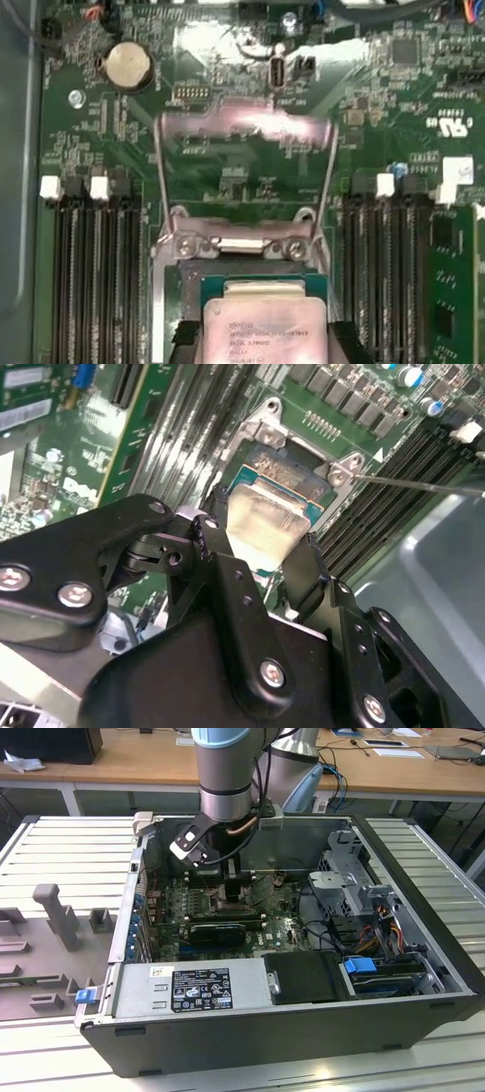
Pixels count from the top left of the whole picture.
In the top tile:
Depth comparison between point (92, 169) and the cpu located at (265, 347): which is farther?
point (92, 169)
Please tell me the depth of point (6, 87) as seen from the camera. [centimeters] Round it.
18 cm
